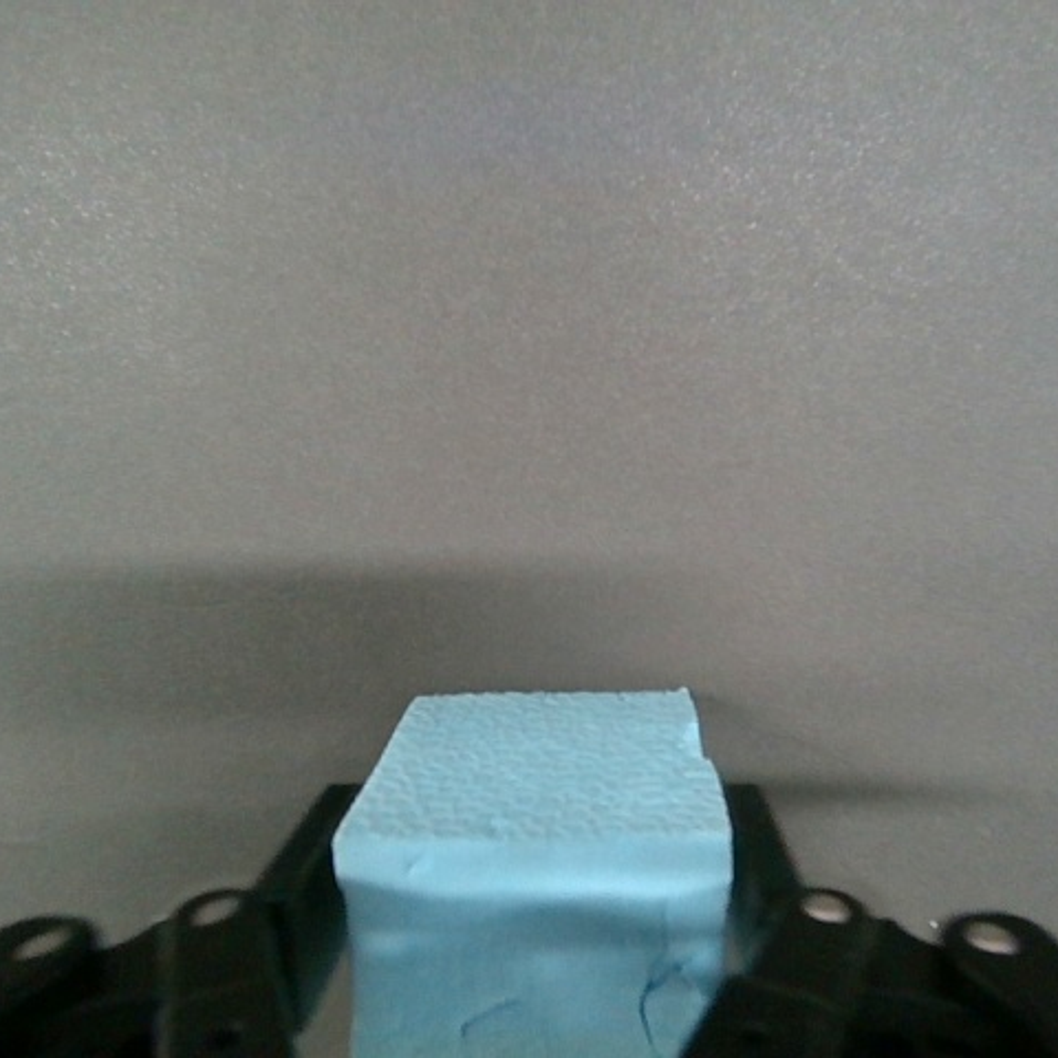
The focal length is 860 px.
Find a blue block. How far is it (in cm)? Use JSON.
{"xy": [532, 882], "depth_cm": 12.3}
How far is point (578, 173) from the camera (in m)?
0.165
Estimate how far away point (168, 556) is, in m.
0.176
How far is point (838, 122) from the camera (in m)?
0.163
